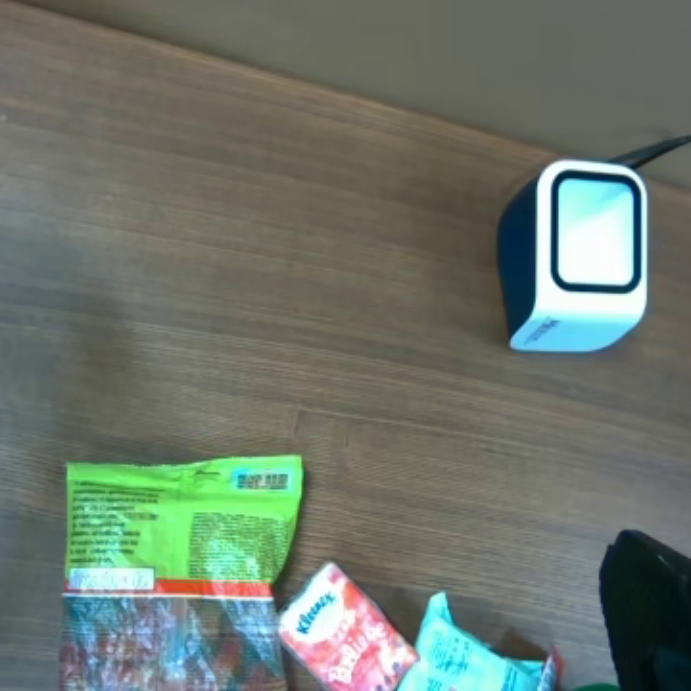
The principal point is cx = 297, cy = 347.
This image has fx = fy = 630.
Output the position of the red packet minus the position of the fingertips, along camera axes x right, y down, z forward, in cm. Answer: (2.6, 13.1, 26.1)
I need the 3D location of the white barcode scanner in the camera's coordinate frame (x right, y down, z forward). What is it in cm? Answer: (19.2, -8.3, 43.0)
